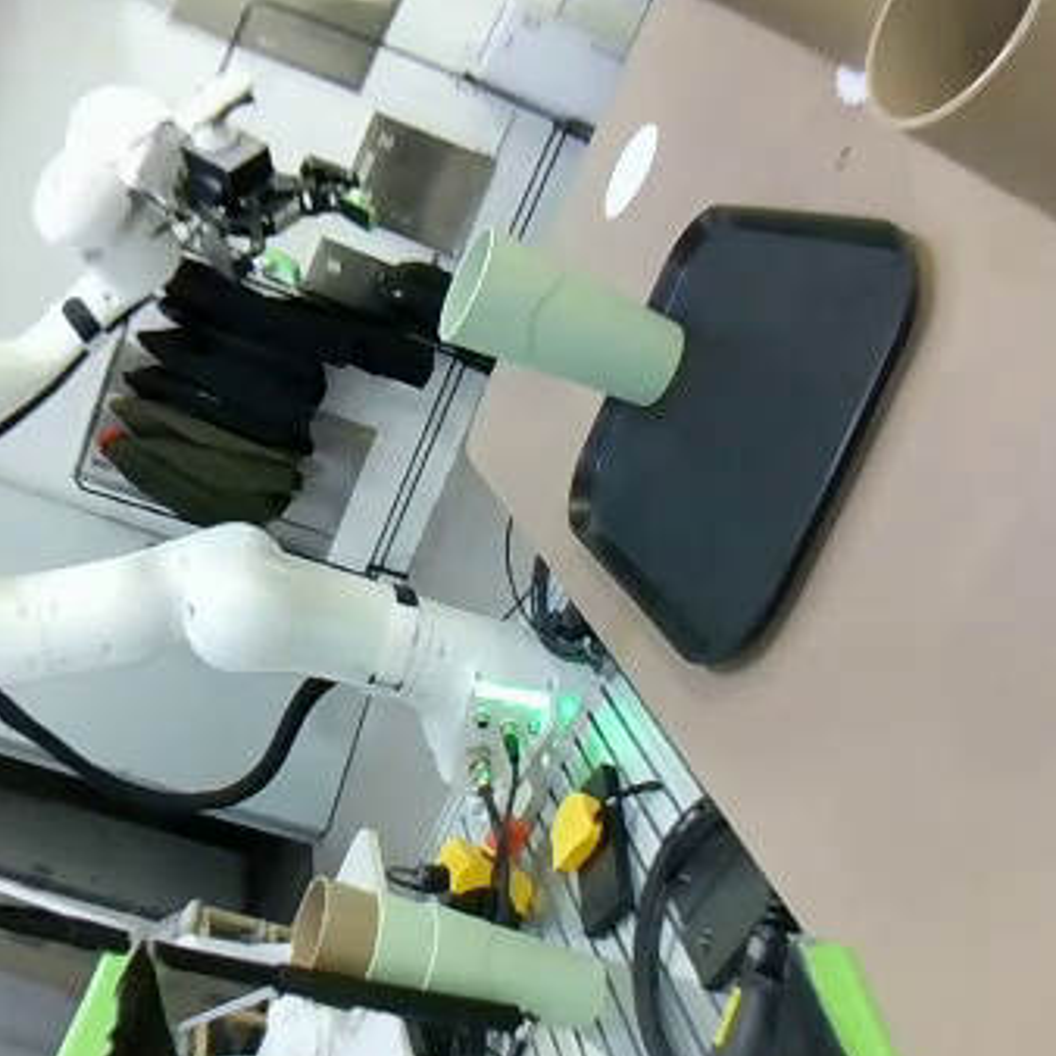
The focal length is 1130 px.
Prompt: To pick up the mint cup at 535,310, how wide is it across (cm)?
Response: 7.4 cm.

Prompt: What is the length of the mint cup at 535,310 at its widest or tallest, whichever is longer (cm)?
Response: 17.1 cm.

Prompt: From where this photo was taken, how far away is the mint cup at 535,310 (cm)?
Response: 72.5 cm.

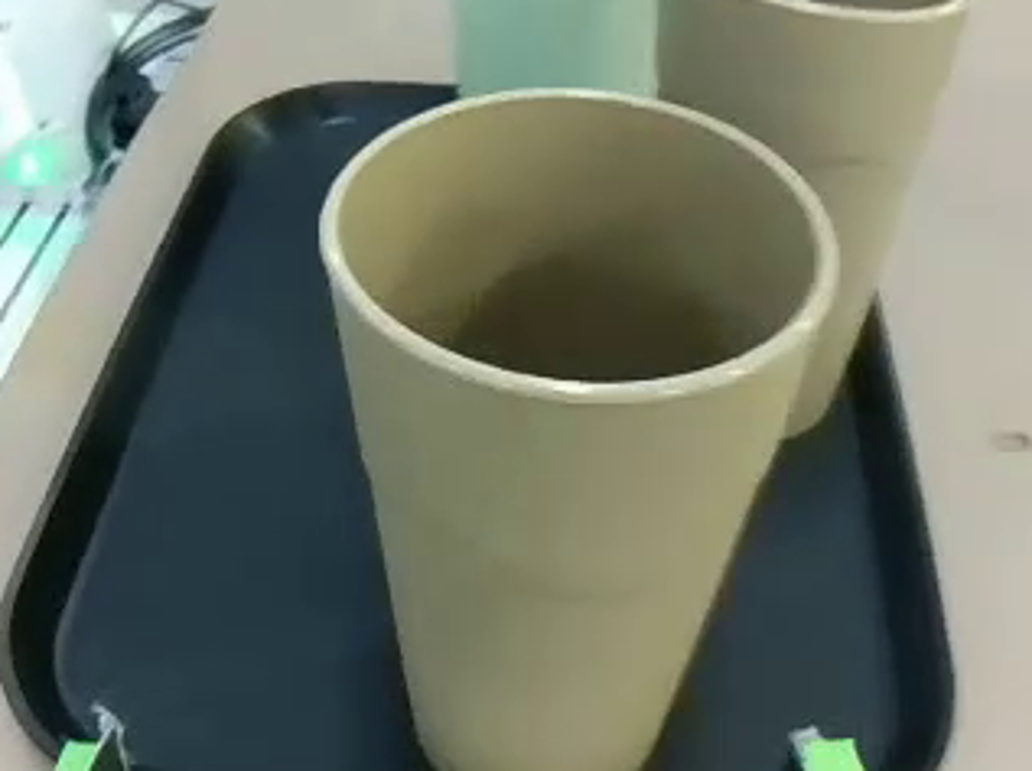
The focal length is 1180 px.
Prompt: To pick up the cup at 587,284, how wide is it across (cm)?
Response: 7.4 cm.

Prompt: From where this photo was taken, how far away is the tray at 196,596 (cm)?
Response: 33.4 cm.

